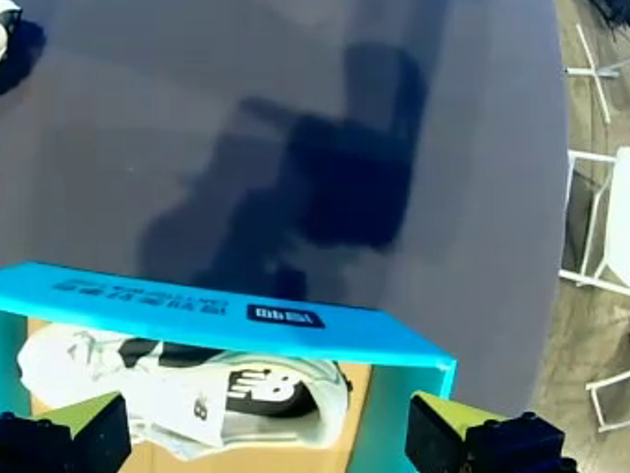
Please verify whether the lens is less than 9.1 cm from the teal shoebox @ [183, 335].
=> nope
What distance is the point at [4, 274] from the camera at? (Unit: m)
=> approx. 0.249 m
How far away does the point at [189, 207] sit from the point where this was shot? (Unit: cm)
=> approx. 34.4 cm
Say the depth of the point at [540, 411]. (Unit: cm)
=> approx. 133.5 cm
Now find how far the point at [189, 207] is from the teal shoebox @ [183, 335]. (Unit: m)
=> approx. 0.161 m
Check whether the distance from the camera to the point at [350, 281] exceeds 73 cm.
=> nope
